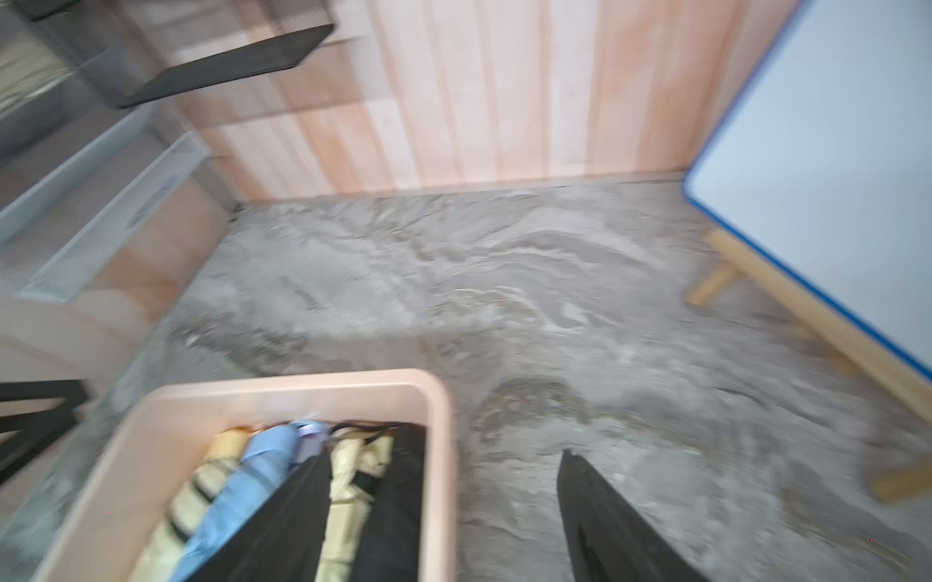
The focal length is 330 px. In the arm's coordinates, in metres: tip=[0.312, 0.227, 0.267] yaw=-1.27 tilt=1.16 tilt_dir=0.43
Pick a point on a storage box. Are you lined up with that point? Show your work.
Storage box: at (160, 441)
Where the gripper would land, going straight down: (532, 535)
Offset right in the image ≈ -0.337 m
Offset up in the image ≈ 0.067 m
Image right, in the arm's axes = (cos(yaw), sin(yaw)) = (cos(-1.27), sin(-1.27)) = (0.296, -0.955)
Image up, in the arm's axes = (-sin(yaw), cos(yaw)) = (0.955, 0.296)
Move = offset right · image right + offset up · image up = -0.337 · (0.296, -0.955) + 0.067 · (0.955, 0.296) = (-0.036, 0.342) m
New position = tip + move = (0.312, 0.227) + (-0.036, 0.342) = (0.276, 0.569) m
Length of the move = √((-0.036)² + 0.342²) = 0.344 m
Lined up (within 0.02 m)? 0.344 ≥ 0.02, so no
